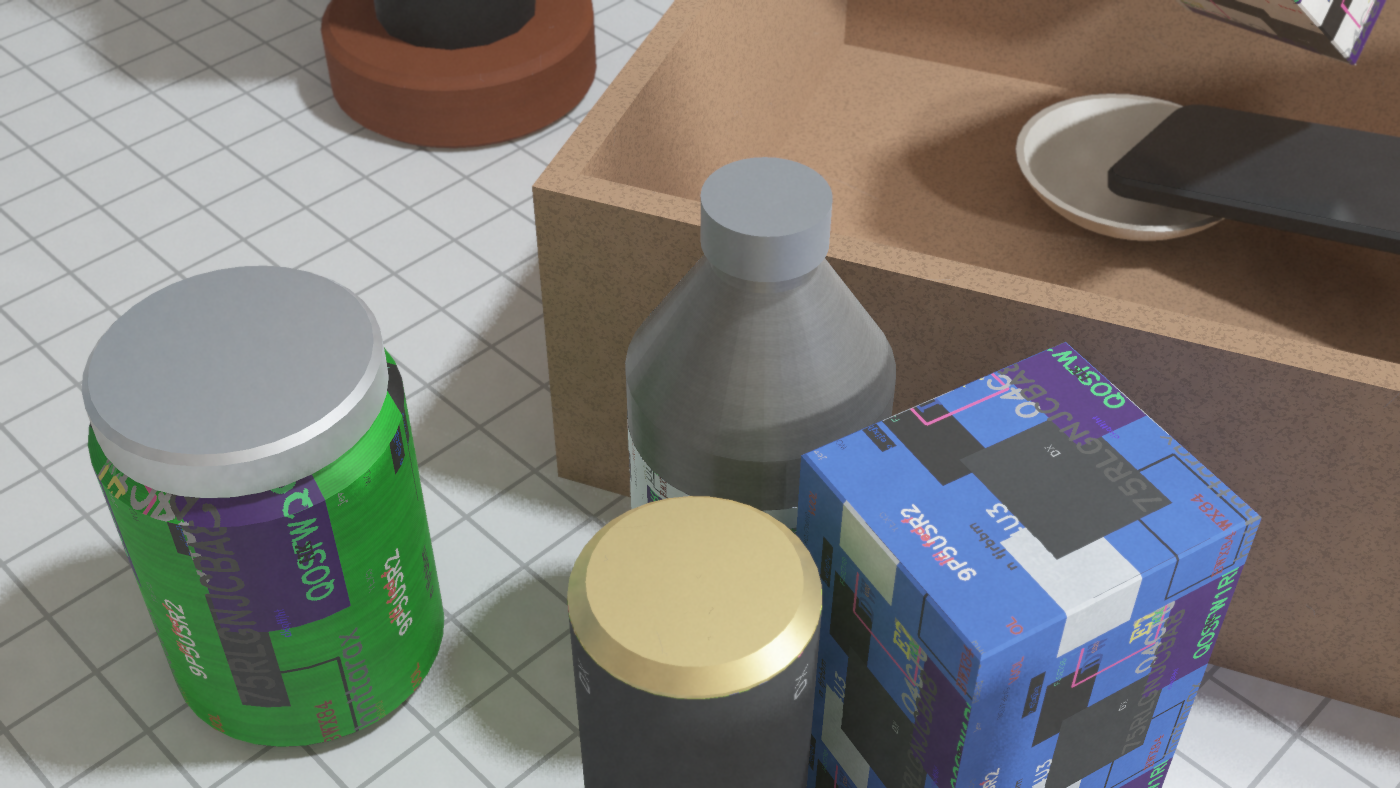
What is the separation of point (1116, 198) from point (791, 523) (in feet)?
0.99

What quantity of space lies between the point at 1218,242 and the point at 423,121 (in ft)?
1.06

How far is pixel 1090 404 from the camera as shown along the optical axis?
0.37 metres

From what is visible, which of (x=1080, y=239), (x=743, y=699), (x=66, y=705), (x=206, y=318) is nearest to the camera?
(x=743, y=699)

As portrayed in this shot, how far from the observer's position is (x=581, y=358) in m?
0.49

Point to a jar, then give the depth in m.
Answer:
[268,500], 0.384 m

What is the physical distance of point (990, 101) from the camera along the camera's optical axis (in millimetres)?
687

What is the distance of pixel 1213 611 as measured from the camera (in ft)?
1.18

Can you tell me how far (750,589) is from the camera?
0.32 meters

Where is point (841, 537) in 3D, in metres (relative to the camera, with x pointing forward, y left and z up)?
(0.352, -0.031, -0.032)

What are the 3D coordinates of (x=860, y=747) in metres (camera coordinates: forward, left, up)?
(0.386, -0.039, -0.086)

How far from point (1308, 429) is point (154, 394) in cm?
29.0

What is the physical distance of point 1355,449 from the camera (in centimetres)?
40.3

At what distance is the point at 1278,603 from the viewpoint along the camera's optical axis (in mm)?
449

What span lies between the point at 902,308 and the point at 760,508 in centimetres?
7.9

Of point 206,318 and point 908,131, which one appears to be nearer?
point 206,318

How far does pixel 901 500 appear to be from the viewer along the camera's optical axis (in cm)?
34.4

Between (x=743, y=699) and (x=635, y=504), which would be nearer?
(x=743, y=699)
